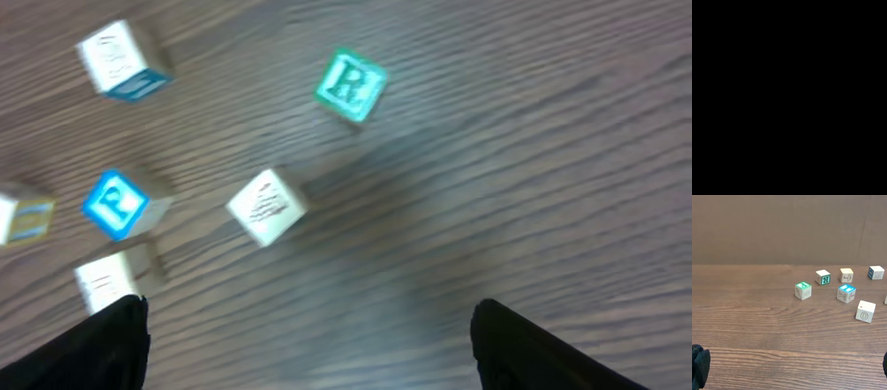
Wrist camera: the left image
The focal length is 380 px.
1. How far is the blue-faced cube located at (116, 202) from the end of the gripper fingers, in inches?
6.2 in
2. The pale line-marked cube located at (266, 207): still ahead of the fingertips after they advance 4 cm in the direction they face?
yes
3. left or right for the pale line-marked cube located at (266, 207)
left
